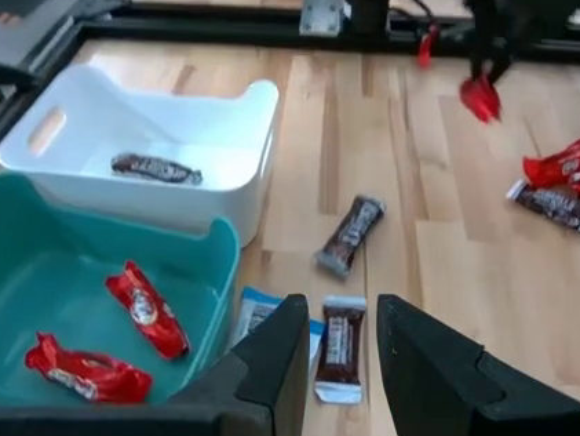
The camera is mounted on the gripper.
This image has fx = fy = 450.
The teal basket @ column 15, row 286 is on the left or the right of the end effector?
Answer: left
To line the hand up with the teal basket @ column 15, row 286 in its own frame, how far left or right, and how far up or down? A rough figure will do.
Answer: 23cm to the left, 10cm down
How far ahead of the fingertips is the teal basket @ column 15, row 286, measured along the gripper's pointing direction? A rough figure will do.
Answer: 21cm
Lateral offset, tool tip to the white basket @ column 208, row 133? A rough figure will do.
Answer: 10cm to the left
